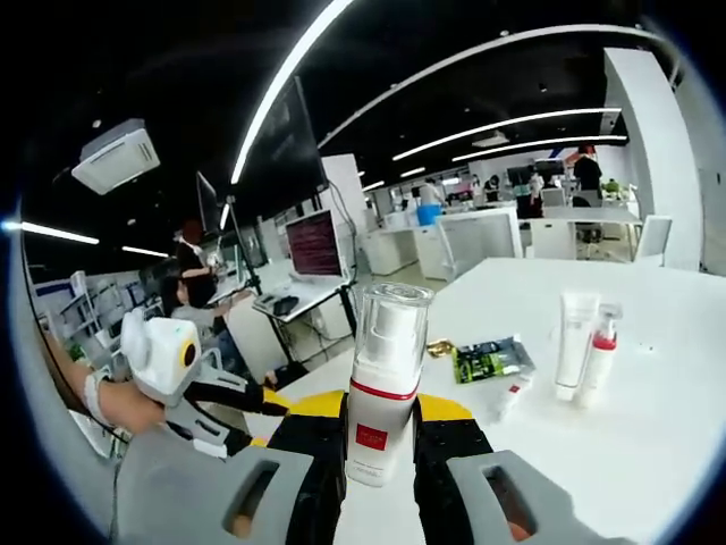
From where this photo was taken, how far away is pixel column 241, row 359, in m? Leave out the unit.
1.59
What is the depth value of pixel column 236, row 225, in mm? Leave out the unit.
1311
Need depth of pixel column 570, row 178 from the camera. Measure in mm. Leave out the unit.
3069
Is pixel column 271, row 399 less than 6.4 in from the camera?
no
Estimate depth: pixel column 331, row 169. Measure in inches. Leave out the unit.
176
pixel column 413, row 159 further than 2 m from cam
yes
